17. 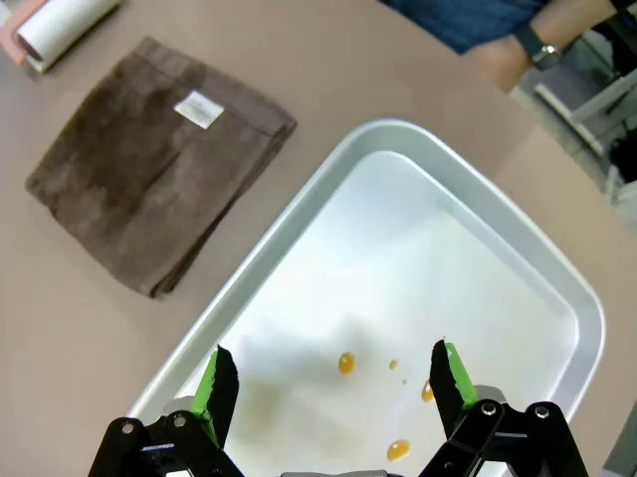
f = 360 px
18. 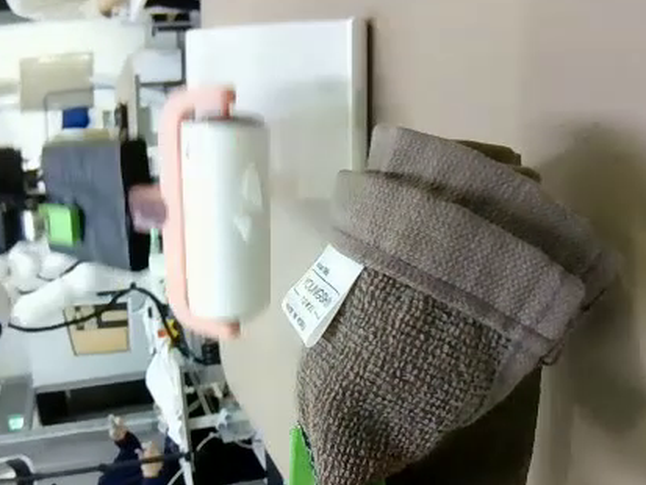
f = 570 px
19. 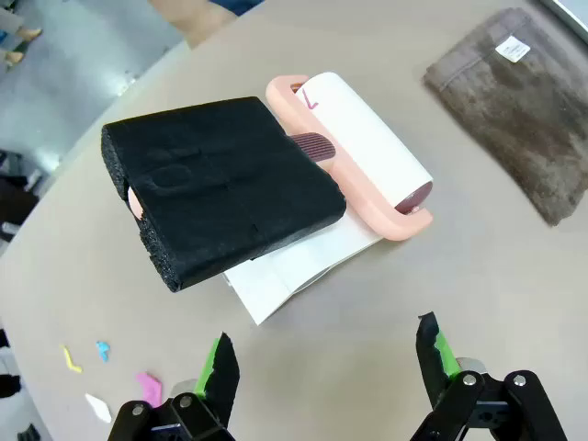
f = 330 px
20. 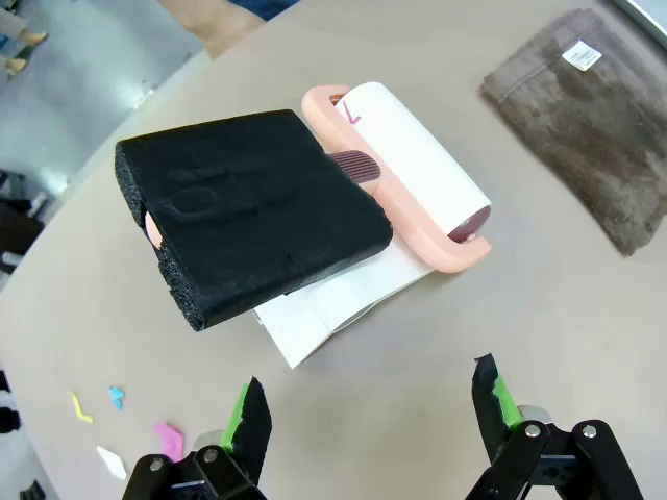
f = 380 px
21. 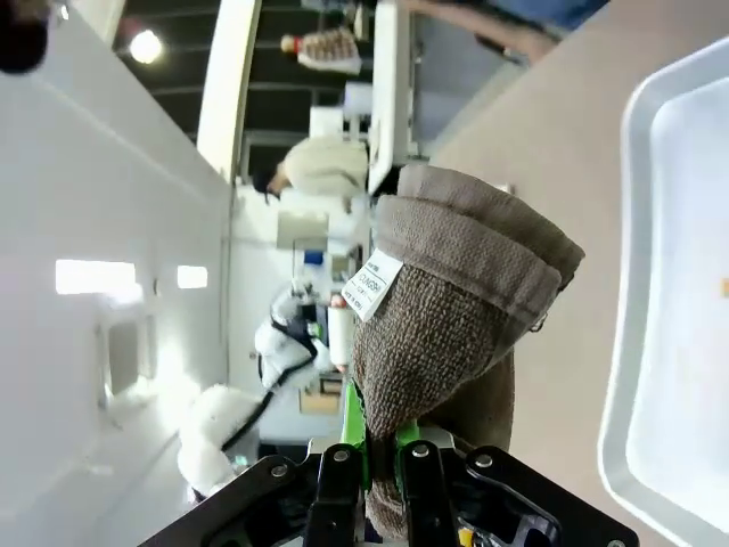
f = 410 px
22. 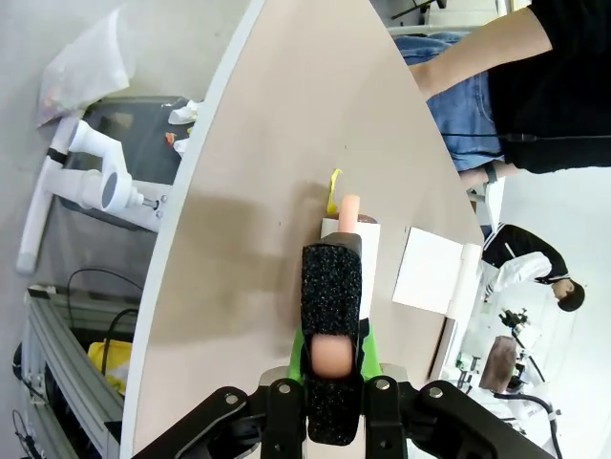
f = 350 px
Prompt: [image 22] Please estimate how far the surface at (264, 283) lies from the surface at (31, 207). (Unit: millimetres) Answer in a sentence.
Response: As the crow flies, the surface at (264, 283) to the surface at (31, 207) is 845 millimetres.

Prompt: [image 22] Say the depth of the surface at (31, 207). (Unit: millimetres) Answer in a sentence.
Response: Seen from the camera, the surface at (31, 207) lies at a depth of 706 millimetres.

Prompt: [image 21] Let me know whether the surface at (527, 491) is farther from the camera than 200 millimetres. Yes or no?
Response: No

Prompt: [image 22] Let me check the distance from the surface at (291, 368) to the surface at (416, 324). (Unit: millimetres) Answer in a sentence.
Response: As the crow flies, the surface at (291, 368) to the surface at (416, 324) is 515 millimetres.

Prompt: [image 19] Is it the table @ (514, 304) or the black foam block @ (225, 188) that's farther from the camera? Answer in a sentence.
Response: Given the table @ (514, 304) and the black foam block @ (225, 188), the farther one from the lens is the table.

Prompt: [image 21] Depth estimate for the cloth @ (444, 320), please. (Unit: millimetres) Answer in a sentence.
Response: The picture puts the cloth @ (444, 320) at a depth of 111 millimetres.

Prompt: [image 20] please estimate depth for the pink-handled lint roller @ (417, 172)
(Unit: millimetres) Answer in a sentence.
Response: The distance from the camera to the pink-handled lint roller @ (417, 172) comes out to 190 millimetres.

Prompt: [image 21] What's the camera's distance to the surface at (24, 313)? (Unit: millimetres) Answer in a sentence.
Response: By my estimate, the surface at (24, 313) is 1559 millimetres from the camera.

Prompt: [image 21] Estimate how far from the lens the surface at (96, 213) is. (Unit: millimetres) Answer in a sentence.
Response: Measured from the camera, the surface at (96, 213) is 2285 millimetres away.

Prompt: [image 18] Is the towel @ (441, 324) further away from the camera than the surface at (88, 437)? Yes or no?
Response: No

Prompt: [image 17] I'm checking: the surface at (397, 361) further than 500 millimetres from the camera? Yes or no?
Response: No

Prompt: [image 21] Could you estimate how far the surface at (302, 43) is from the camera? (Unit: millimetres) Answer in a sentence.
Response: The surface at (302, 43) lies at roughly 4147 millimetres from the camera.

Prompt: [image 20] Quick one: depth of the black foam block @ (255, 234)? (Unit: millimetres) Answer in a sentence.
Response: Along the camera's viewing axis, the black foam block @ (255, 234) is 127 millimetres out.

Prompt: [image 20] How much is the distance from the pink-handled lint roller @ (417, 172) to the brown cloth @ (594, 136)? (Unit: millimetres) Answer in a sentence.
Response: Between the pink-handled lint roller @ (417, 172) and the brown cloth @ (594, 136), the distance is 153 millimetres.

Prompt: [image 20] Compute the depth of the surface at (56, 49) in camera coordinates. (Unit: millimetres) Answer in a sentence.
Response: From where the picture was taken, the surface at (56, 49) is about 1150 millimetres away.

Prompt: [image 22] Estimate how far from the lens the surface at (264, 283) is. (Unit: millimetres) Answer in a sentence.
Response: The distance from the camera to the surface at (264, 283) comes out to 234 millimetres.

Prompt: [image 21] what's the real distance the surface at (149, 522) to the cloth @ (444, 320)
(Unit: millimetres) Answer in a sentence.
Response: The real-world distance between the surface at (149, 522) and the cloth @ (444, 320) is approximately 3780 millimetres.

